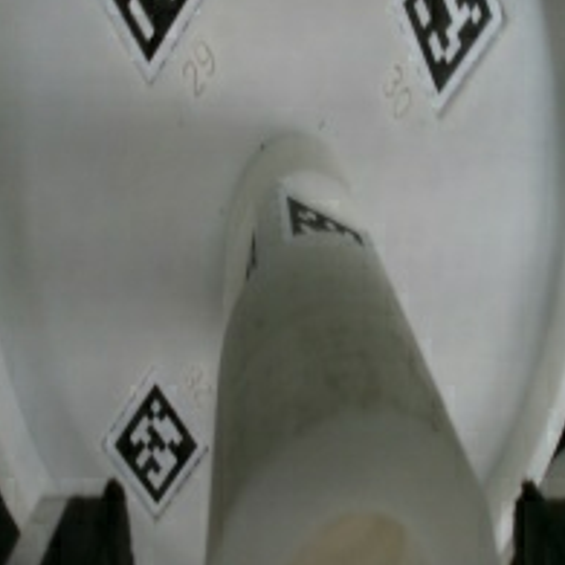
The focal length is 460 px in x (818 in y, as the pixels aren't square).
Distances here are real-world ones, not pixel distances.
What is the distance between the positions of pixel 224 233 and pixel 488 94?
8.7 centimetres

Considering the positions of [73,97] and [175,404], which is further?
[175,404]

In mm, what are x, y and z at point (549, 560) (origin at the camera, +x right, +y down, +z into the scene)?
(43, 25, 73)

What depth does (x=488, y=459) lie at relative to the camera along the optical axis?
17.3 cm

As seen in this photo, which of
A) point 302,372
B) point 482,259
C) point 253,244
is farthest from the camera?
point 482,259

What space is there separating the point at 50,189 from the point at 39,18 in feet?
0.091

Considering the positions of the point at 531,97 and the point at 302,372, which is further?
the point at 531,97

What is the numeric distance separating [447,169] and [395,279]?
0.026 metres

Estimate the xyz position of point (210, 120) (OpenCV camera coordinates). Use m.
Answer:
(-0.022, -0.028, 0.139)

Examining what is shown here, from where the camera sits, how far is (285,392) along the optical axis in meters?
0.062

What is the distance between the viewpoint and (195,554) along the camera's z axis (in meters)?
0.173

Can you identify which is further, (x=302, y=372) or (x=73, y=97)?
(x=73, y=97)

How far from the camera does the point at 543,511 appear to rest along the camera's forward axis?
7.6 centimetres

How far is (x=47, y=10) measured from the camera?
130mm

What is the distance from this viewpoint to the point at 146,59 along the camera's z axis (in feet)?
0.439

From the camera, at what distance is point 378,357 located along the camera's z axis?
6.5 centimetres

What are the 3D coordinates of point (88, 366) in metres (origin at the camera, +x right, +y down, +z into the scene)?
(-0.064, 0.016, 0.154)

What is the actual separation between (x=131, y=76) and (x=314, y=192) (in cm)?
5.8

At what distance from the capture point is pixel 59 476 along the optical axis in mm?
158

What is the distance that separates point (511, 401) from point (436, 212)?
54 millimetres

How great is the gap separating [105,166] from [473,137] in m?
0.115

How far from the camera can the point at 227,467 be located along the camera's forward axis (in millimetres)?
65

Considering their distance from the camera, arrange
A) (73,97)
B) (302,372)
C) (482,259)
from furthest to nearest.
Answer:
(482,259), (73,97), (302,372)
